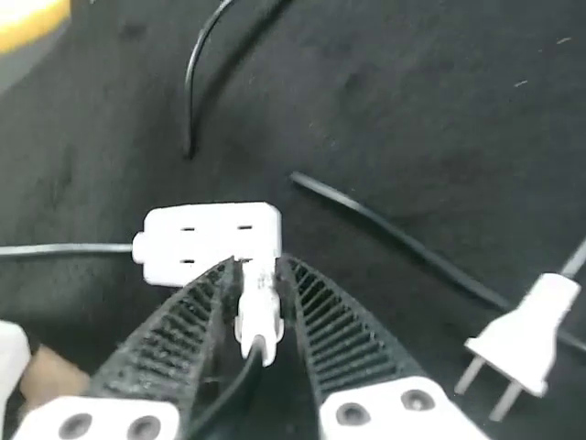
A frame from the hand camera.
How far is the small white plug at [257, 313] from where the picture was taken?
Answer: 4.7in from the camera.
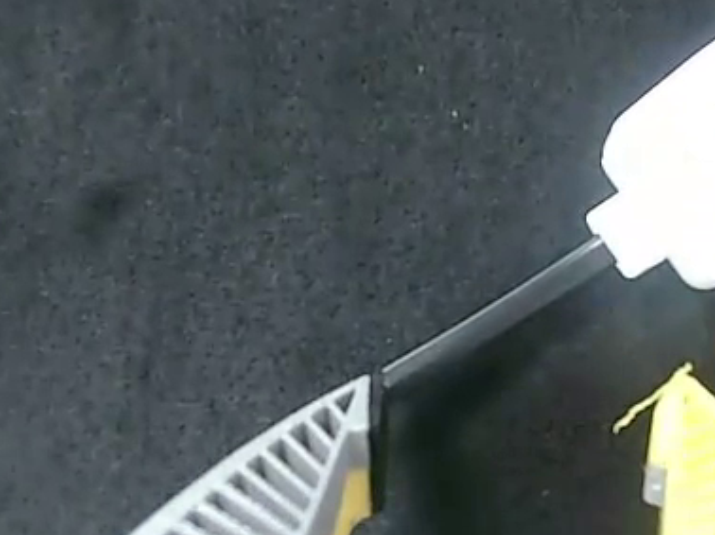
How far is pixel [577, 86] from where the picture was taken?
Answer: 5.4in from the camera.
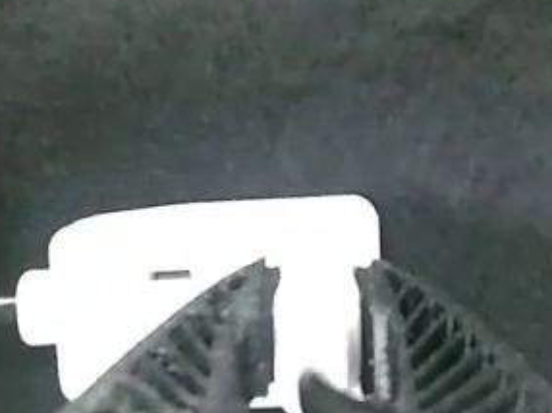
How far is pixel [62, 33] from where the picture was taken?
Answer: 5.8in from the camera.
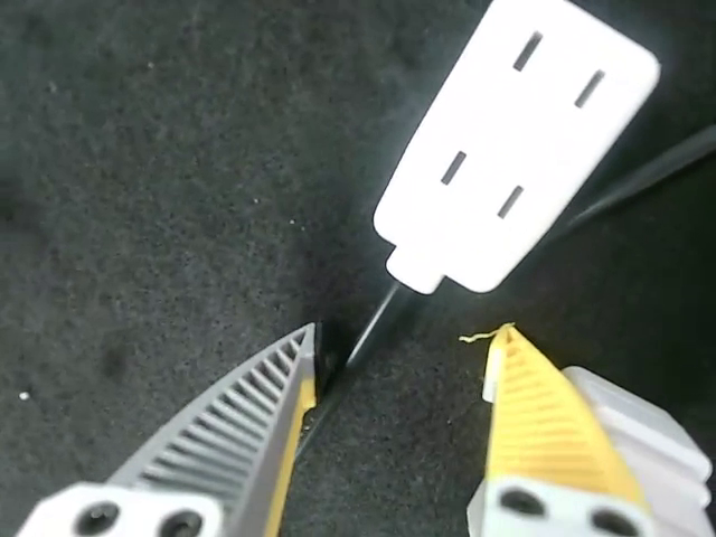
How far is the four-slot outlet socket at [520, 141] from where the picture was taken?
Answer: 3.5in from the camera.
